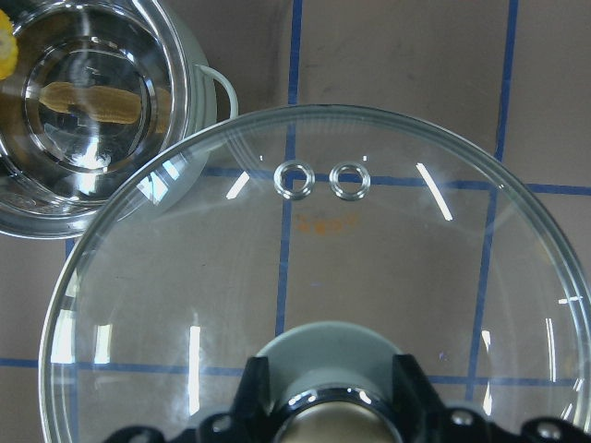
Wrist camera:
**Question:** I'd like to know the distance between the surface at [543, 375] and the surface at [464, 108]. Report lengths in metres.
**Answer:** 0.342

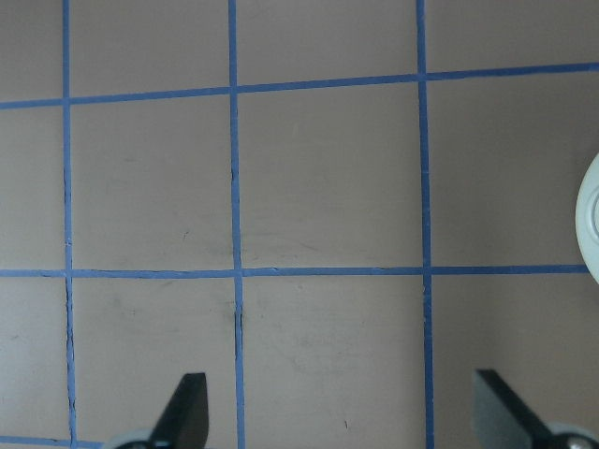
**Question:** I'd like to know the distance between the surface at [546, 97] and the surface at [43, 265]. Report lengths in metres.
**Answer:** 0.689

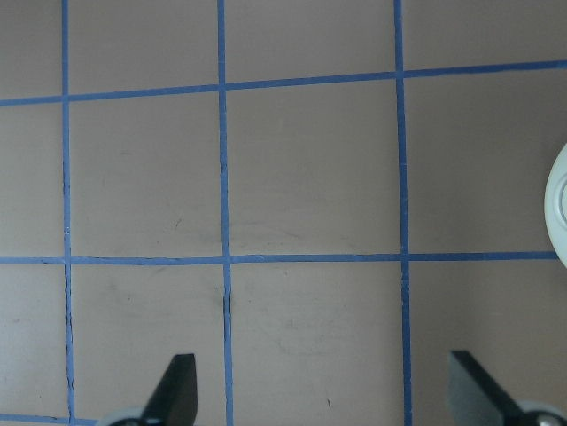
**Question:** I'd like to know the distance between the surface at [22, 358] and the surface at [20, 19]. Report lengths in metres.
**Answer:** 0.510

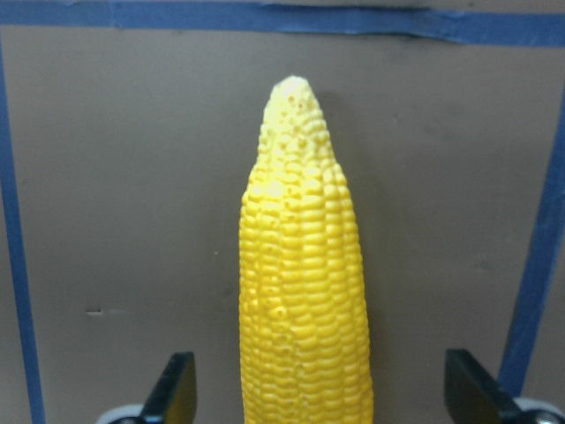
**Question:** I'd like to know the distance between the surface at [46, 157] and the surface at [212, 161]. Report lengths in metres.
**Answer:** 0.084

